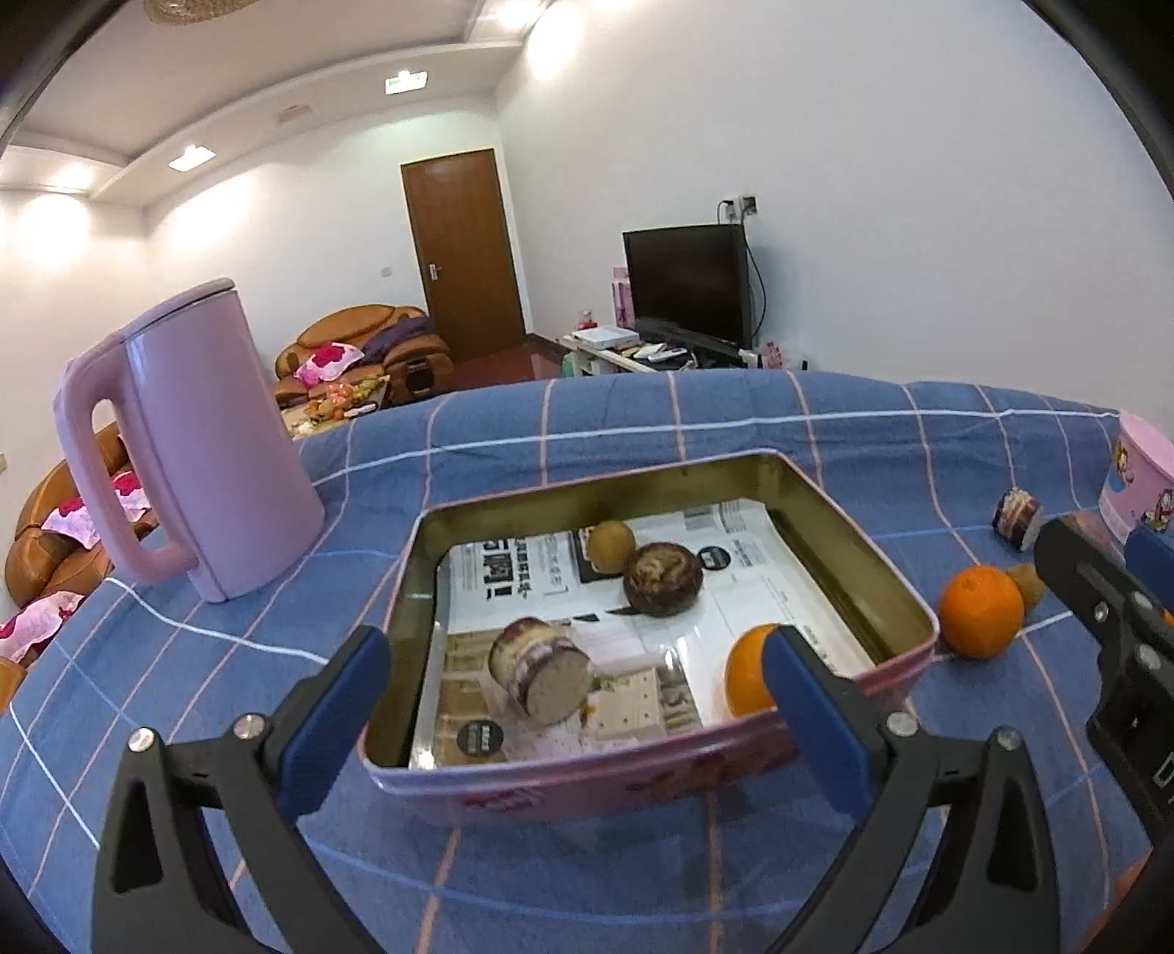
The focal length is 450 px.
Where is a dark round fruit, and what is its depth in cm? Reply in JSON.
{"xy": [662, 578], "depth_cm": 19.7}
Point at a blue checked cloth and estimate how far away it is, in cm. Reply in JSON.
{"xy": [661, 419], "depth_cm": 28.9}
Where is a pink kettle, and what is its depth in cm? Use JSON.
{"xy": [199, 448], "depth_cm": 21.6}
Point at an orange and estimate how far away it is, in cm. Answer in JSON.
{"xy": [749, 672], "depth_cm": 14.1}
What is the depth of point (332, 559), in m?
0.281
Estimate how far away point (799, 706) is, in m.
0.082
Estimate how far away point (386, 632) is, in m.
0.155
